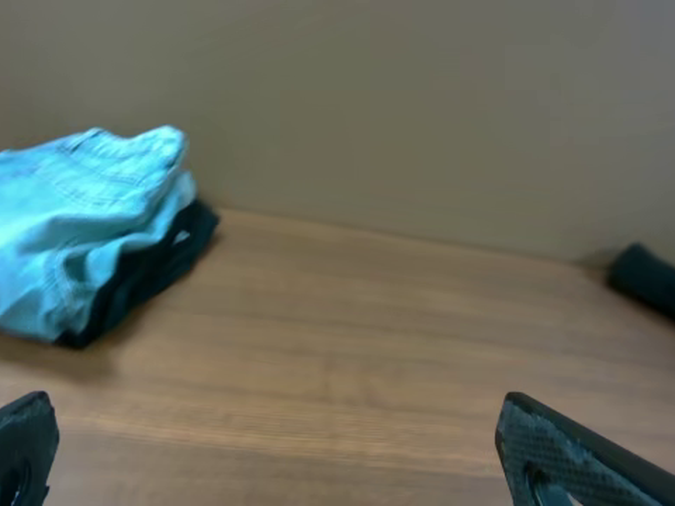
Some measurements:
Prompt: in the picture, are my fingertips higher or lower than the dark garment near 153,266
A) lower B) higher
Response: A

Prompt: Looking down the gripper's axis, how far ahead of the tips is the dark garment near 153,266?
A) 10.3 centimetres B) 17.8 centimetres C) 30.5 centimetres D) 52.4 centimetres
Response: C

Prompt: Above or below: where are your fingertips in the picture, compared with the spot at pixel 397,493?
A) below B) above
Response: B

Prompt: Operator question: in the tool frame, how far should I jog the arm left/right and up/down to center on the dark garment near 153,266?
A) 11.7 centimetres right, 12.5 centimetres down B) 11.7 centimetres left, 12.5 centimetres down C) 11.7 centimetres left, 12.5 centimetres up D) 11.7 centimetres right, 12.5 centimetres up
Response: B

